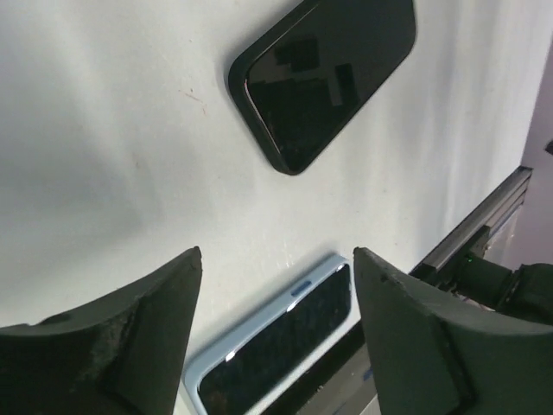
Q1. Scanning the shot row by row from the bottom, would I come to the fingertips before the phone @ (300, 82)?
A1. Yes

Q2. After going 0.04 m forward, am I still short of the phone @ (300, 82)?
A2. Yes

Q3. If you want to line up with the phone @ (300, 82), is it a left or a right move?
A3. right

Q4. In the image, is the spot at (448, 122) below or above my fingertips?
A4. Above

